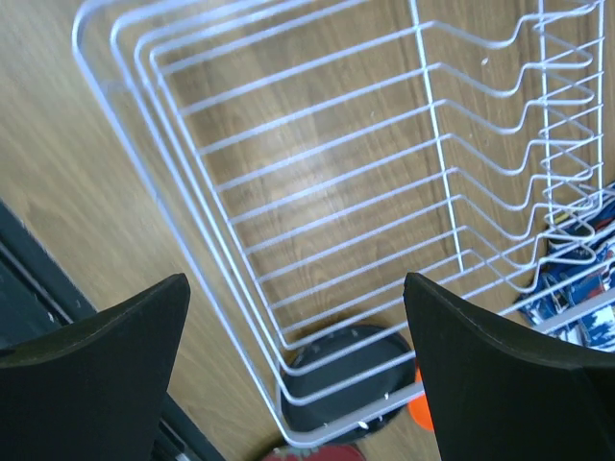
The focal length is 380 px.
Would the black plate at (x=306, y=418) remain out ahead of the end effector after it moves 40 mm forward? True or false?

false

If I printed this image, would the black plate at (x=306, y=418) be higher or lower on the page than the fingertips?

The black plate at (x=306, y=418) is lower in the image.

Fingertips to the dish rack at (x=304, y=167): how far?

195 mm, roughly.

